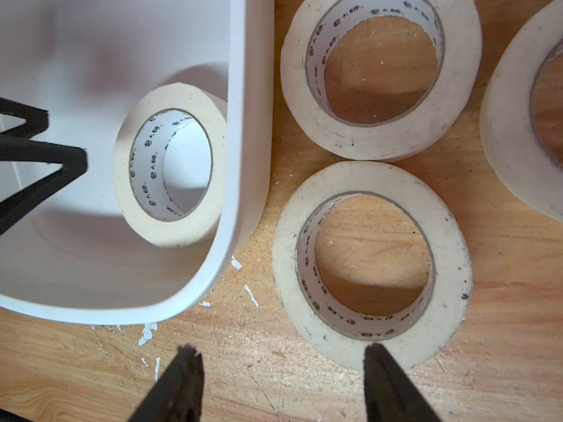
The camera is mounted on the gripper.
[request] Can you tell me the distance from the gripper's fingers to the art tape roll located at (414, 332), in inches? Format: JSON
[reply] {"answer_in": 4.7}
